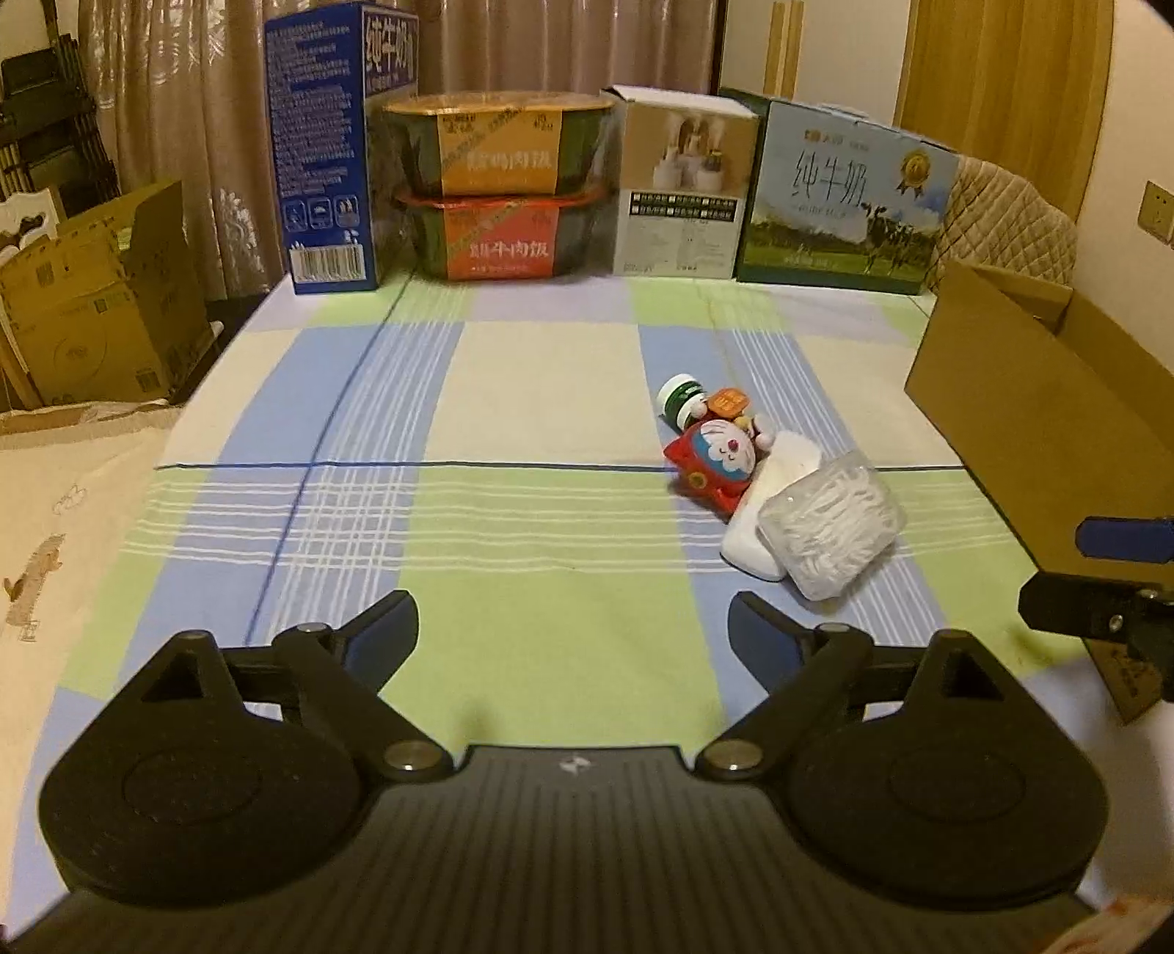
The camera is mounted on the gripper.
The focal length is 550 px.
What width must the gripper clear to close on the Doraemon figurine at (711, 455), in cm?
4.5

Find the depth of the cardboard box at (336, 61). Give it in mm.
317

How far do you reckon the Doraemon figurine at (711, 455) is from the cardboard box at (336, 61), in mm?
411

